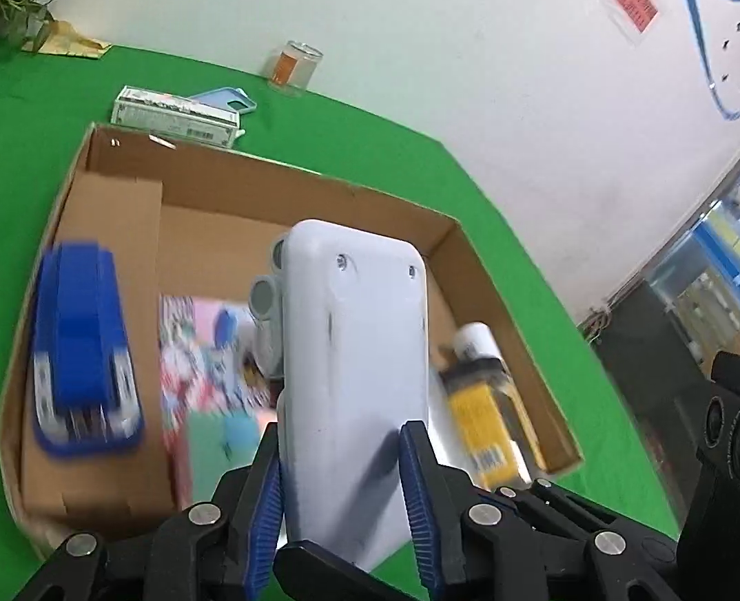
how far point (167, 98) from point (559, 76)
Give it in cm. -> Around 110 centimeters, point to point.
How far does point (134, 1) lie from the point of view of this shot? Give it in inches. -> About 23 inches from the camera.
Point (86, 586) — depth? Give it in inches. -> I'd estimate 2 inches.
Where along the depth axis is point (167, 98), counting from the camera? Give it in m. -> Close to 0.50 meters.
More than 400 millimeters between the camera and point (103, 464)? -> No
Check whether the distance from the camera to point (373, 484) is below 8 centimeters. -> No
